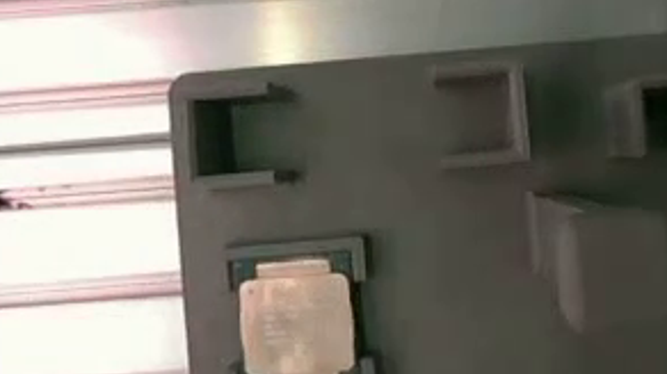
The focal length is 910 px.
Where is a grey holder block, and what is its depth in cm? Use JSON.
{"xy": [588, 247], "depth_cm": 22.7}
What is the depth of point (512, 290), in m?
0.36
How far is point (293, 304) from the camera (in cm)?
34.6
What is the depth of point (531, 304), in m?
0.36
